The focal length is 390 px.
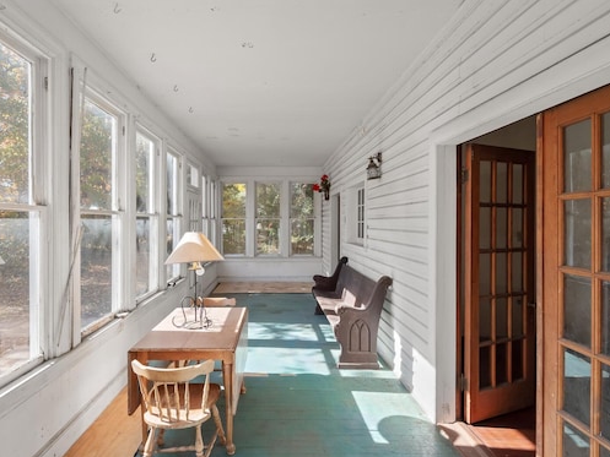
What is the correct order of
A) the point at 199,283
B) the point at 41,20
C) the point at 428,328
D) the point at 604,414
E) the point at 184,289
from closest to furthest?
the point at 604,414 < the point at 41,20 < the point at 428,328 < the point at 184,289 < the point at 199,283

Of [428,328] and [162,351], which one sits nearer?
[162,351]

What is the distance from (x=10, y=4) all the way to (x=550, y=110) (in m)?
2.74

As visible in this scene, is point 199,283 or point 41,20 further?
point 199,283

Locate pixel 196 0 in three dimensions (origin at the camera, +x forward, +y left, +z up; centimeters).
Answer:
(227, 65, 137)

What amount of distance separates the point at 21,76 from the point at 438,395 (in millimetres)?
3426

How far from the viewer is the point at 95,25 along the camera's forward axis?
99.4 inches

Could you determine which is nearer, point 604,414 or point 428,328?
point 604,414

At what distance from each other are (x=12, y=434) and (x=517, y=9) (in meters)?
3.32

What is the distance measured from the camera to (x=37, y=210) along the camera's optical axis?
216 centimetres

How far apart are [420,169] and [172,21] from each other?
85.4 inches

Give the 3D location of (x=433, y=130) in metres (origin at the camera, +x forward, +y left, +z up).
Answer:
(3.00, -0.96, 0.74)

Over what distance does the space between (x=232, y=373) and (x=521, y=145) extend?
2907 millimetres

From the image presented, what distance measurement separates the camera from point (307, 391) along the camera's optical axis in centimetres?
346

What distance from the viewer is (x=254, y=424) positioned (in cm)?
286

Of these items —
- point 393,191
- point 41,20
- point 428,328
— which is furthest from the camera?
point 393,191

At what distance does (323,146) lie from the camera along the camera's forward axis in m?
7.24

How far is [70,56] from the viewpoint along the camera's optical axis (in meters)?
2.44

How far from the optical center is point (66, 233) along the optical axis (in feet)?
7.89

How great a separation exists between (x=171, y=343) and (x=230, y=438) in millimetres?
709

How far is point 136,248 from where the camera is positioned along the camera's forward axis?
3.73 m

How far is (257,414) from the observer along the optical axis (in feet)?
9.87

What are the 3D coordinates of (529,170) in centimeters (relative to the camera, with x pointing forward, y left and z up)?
(313, -171, 45)
